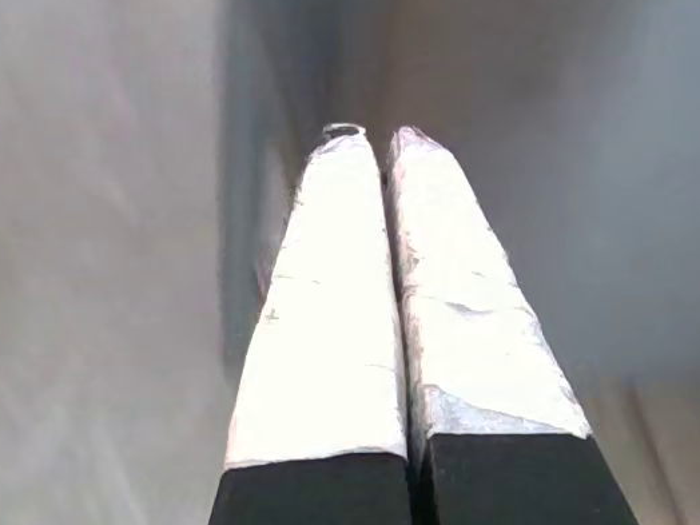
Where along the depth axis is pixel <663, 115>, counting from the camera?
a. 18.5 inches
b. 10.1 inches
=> b.
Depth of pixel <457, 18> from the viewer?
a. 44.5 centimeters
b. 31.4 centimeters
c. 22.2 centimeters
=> c.
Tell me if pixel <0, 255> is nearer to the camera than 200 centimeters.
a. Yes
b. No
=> a.
